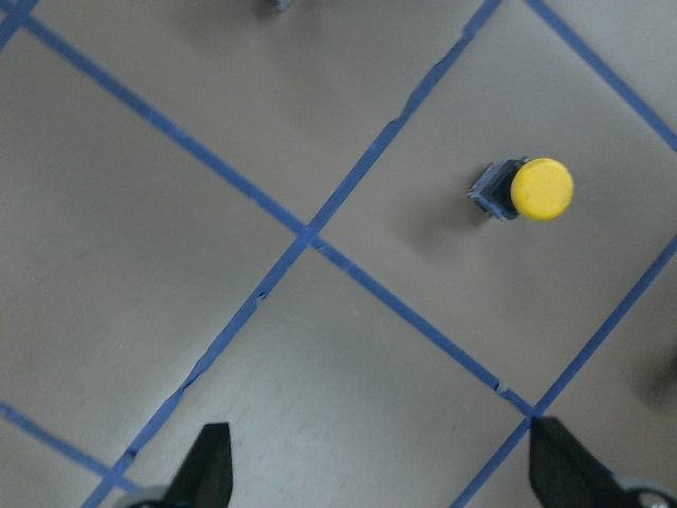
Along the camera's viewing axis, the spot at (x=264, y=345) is 370 mm out.
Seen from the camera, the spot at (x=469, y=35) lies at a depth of 357 mm.
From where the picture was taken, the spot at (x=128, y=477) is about 371 mm away.
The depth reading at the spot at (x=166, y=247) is 352 mm.
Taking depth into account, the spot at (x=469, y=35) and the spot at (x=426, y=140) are 81 mm apart.
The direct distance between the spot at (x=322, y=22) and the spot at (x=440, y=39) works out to 87 mm.
